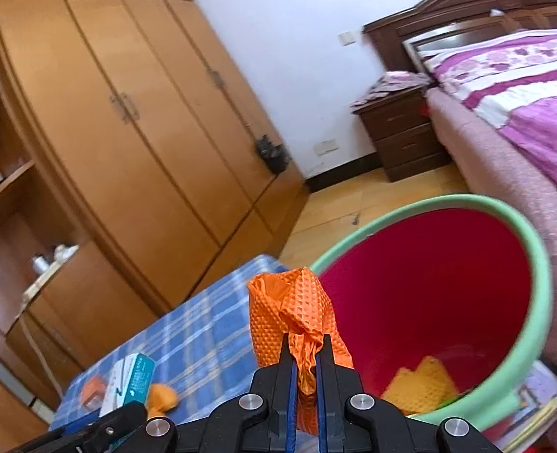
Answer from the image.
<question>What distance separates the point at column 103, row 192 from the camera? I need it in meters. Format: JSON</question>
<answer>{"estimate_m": 0.933}</answer>
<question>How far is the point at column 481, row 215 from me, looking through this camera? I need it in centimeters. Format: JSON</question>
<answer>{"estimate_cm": 23.6}</answer>
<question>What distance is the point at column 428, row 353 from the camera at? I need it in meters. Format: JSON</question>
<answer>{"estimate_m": 0.379}</answer>
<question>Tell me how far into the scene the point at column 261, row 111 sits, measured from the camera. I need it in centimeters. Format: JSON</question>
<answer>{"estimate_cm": 208.0}</answer>
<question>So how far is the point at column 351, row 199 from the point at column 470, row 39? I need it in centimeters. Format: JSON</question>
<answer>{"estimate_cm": 136.1}</answer>
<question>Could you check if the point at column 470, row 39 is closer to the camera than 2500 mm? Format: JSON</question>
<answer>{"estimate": true}</answer>
